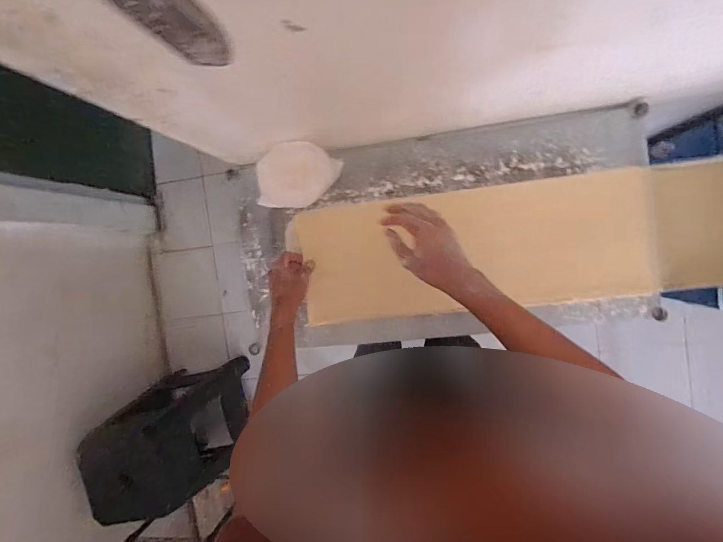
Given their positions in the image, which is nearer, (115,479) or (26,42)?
(26,42)

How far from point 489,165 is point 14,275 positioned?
142.5cm

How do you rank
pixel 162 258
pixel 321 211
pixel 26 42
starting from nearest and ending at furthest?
pixel 26 42 → pixel 321 211 → pixel 162 258

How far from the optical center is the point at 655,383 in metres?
1.445

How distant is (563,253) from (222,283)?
1.341 meters

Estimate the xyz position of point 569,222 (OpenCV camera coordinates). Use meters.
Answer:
(0.424, -0.100, 0.763)

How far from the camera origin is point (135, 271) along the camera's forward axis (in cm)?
156.8

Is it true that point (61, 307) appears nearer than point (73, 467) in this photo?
No

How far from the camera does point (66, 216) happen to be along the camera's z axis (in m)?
1.324

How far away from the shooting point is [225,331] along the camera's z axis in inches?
64.09

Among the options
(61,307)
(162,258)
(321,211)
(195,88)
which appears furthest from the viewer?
(162,258)

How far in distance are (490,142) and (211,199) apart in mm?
1262

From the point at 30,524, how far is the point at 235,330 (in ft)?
2.703

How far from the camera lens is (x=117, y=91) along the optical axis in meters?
0.423

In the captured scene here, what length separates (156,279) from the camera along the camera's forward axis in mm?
1630

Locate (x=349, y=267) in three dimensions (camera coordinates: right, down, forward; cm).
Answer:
(-2.4, -0.7, 76.4)

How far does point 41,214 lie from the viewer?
1.251 metres

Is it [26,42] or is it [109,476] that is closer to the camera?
[26,42]

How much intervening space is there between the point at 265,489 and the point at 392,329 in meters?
0.351

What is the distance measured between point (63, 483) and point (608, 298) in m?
1.569

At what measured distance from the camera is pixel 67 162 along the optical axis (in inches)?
51.87

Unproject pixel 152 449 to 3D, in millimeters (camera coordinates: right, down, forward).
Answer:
(-718, 613, 1286)

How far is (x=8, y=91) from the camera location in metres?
1.132
